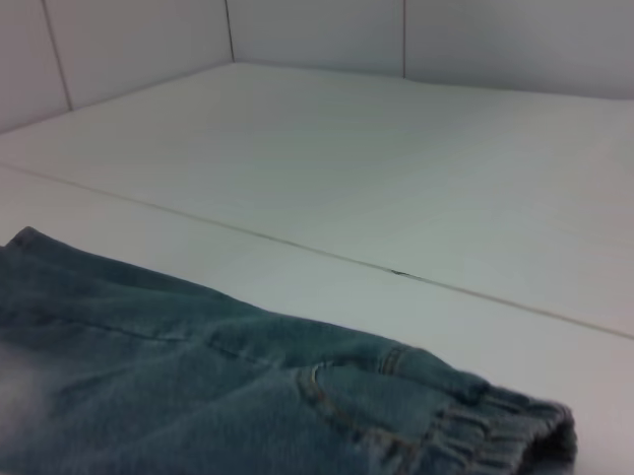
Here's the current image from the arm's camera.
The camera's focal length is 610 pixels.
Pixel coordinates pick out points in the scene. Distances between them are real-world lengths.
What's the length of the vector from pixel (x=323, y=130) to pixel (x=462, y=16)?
32.9 cm.
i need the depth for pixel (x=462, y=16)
98.8 cm.
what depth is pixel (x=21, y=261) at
52.9 cm.
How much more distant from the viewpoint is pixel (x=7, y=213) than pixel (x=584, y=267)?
16.8 cm.
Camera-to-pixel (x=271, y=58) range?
121.1 cm.
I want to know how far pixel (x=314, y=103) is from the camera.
99.1 cm.
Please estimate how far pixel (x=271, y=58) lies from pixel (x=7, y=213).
68.5 cm.
